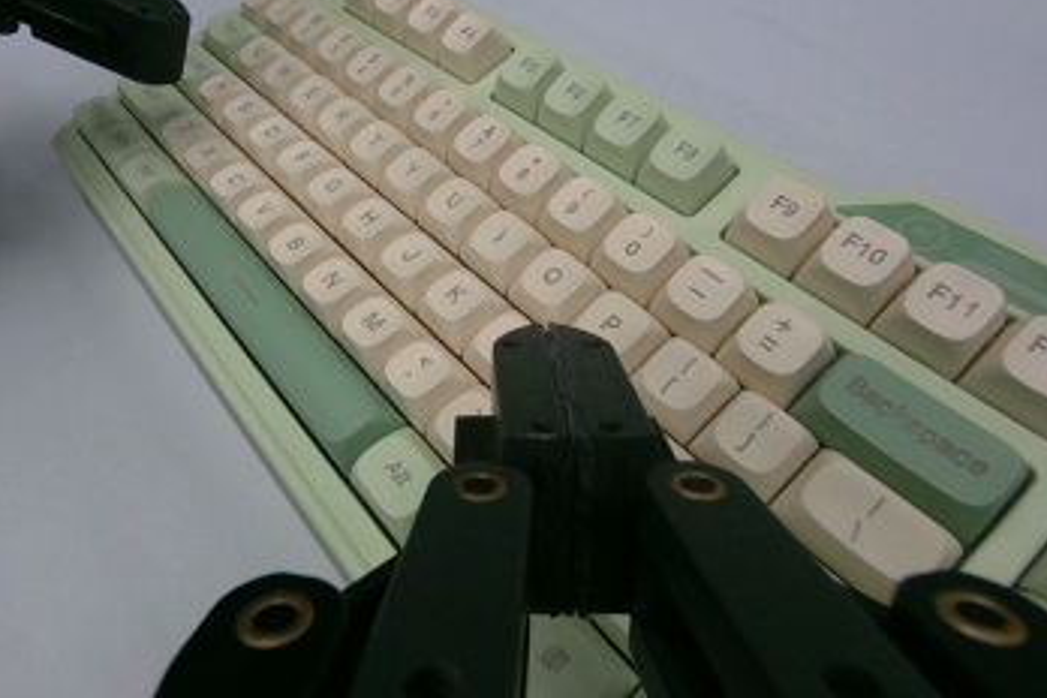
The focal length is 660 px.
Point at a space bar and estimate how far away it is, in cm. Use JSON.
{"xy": [347, 413], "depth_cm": 14.8}
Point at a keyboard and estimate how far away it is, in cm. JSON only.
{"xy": [395, 188], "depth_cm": 18.3}
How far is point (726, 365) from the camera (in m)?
0.137
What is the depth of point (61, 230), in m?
0.245
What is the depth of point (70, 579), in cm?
16.7
